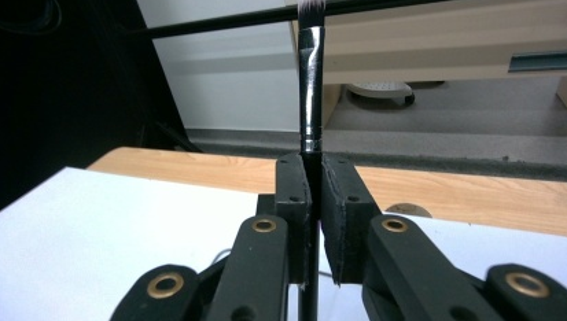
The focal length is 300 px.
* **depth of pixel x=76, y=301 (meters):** 0.28
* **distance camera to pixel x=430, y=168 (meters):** 1.26
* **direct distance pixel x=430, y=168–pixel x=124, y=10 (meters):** 1.45
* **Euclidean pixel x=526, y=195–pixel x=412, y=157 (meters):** 1.08
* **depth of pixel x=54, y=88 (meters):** 1.15
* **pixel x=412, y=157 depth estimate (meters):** 1.33
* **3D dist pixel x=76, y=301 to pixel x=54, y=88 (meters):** 1.19
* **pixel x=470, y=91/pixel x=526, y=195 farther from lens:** pixel x=470, y=91
